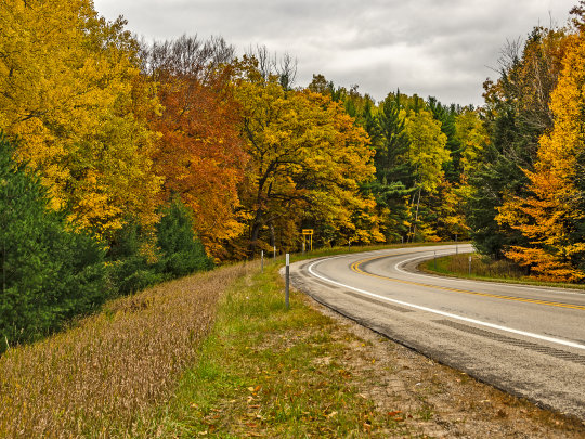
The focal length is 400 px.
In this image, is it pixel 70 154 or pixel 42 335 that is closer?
pixel 42 335

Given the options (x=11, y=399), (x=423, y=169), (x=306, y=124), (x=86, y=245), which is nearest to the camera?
(x=11, y=399)

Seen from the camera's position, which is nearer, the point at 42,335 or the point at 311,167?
the point at 42,335

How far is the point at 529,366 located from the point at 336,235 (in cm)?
4059

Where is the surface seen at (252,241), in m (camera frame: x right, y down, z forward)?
(-3.35, 1.83, 33.55)

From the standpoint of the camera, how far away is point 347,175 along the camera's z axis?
36854mm

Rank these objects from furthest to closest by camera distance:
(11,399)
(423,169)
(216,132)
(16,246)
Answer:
(423,169), (216,132), (16,246), (11,399)

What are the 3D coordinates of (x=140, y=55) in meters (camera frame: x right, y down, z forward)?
(-8.76, -9.41, 22.74)

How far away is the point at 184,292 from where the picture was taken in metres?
12.7

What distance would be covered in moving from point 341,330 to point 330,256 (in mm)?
27520

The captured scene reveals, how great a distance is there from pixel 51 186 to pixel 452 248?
39006mm

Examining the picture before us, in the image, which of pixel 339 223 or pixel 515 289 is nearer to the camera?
pixel 515 289

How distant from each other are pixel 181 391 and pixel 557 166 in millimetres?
19173

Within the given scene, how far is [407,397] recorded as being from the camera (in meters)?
4.26

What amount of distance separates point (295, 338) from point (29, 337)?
5.60 metres

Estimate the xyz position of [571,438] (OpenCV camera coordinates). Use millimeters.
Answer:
(2220, 1742, 3195)

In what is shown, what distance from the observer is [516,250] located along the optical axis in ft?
73.8

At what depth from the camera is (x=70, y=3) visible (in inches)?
575

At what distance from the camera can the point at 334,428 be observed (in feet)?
12.2

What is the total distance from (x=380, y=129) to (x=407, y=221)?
1194cm

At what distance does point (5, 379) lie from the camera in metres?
4.93

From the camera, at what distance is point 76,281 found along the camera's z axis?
10997 mm

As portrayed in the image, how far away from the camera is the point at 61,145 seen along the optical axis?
480 inches
